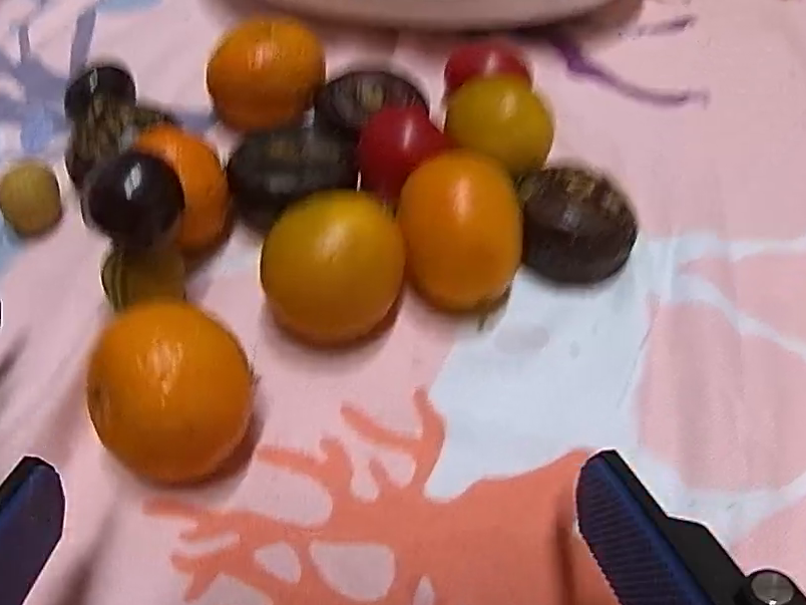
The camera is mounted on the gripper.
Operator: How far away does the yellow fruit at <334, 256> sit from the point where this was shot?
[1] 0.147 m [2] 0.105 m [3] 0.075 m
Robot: [1] 0.147 m
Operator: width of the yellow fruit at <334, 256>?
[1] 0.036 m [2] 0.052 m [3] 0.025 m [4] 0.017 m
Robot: [1] 0.036 m
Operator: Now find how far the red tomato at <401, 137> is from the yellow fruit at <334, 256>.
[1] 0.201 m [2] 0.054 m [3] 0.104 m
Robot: [2] 0.054 m
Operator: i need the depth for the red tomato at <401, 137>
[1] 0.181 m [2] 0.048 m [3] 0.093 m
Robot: [1] 0.181 m
